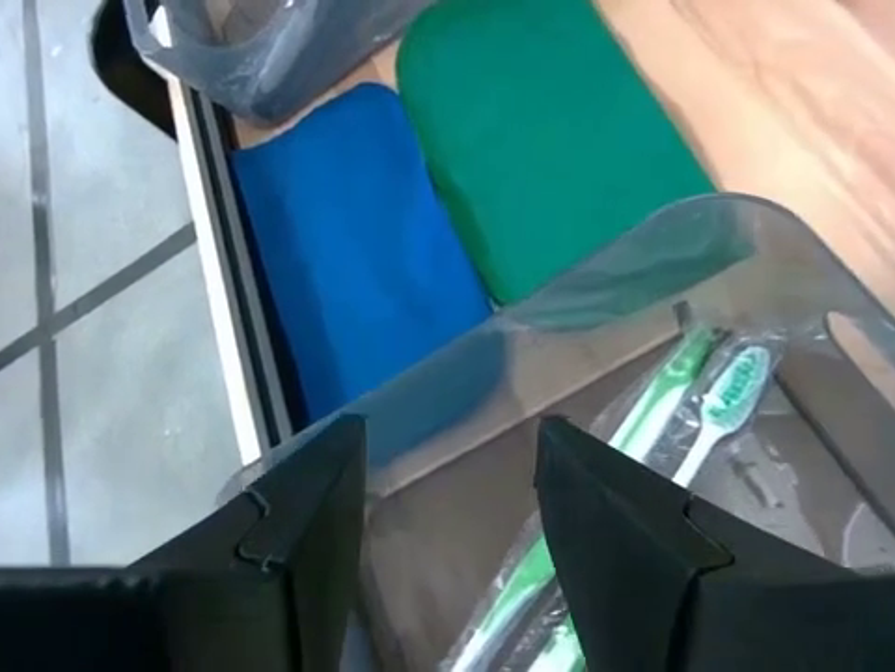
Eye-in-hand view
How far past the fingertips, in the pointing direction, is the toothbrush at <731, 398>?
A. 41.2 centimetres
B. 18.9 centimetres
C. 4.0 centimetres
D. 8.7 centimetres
D.
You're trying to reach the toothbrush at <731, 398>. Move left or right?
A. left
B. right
B.
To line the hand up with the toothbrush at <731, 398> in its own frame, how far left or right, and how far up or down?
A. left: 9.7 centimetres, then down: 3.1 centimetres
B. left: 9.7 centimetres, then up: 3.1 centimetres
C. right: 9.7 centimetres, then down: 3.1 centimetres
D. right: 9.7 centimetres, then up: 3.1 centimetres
C.
